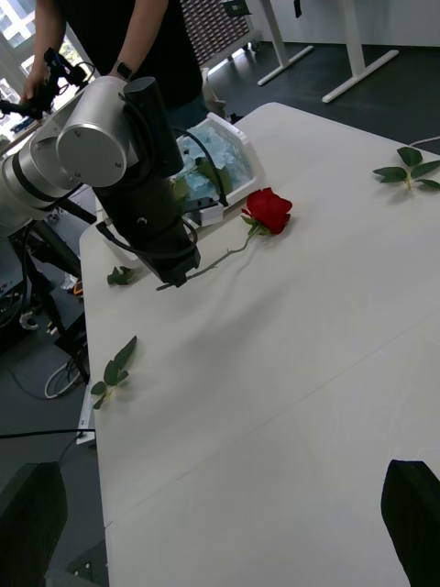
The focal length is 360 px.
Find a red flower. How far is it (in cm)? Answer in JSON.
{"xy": [268, 208], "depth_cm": 64.7}
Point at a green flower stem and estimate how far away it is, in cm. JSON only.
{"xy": [256, 229], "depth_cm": 68.9}
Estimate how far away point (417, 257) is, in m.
0.498
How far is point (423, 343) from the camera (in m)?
0.419
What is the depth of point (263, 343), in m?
0.529
